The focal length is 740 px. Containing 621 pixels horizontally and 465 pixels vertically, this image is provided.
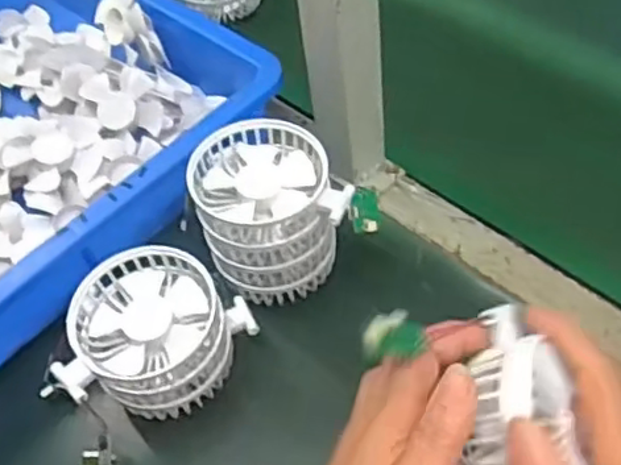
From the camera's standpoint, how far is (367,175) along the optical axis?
0.575 m

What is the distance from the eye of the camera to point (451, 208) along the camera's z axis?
0.553m

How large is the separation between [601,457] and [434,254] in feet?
0.775

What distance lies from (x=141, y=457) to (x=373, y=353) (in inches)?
8.22

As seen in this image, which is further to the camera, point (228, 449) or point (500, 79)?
point (500, 79)

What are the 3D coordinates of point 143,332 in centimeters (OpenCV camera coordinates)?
(-10.2, 6.1, 45.2)

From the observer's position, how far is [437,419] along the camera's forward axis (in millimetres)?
309

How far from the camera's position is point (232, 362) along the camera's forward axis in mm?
500

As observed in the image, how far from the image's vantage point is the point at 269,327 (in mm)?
515

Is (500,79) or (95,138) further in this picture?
(500,79)

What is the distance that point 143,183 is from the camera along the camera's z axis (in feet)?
1.661

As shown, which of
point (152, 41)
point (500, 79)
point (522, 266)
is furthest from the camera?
point (500, 79)

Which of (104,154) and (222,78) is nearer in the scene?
(104,154)

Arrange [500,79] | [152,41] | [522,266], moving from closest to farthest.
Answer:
[522,266], [152,41], [500,79]

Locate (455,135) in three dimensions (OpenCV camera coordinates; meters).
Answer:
(0.147, -0.099, 0.743)

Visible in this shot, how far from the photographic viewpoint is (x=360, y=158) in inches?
21.82

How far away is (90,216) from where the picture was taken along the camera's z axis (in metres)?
0.487

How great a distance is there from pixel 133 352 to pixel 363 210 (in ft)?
0.575

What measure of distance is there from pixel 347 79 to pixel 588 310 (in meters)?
0.225

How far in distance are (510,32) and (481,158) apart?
4.91 inches

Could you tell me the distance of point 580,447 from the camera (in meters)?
0.324

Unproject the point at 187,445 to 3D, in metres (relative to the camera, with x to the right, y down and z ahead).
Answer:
(-0.079, 0.138, 0.476)

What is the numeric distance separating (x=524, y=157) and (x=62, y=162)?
434 mm
